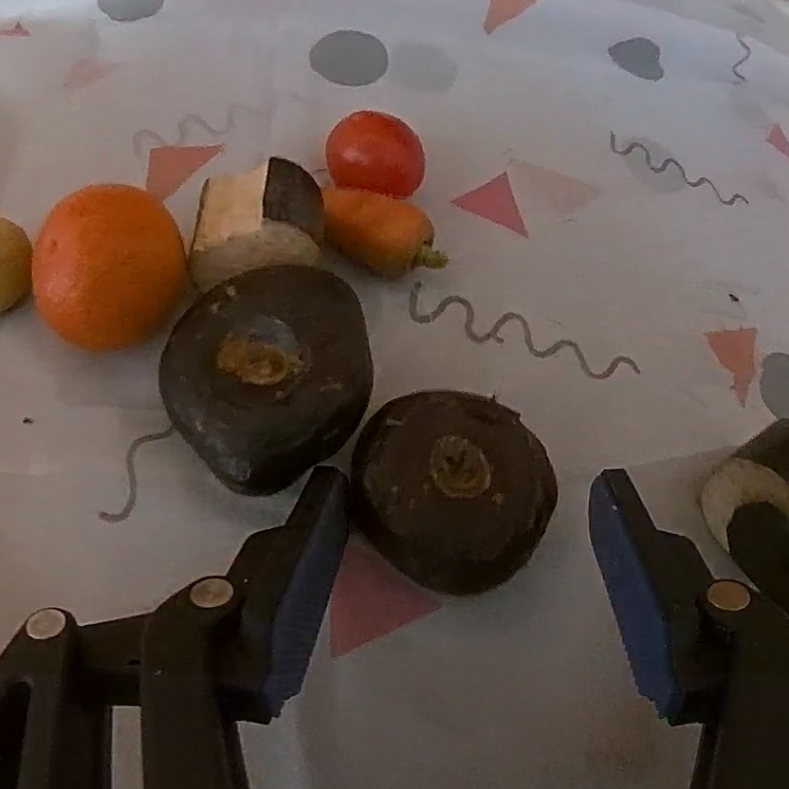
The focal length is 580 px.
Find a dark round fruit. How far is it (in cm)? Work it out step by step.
Location: (453, 485)
Endpoints: (379, 410), (524, 562)
Span in pixels = √((524 - 379)² + (562 - 410)²) = 210 px
True span ≈ 4.4 cm
Depth = focal length × true span / span in pixels = 580 × 4.4 / 210 = 12.2 cm
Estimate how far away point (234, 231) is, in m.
0.123
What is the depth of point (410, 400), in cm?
12.1
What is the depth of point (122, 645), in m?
0.066
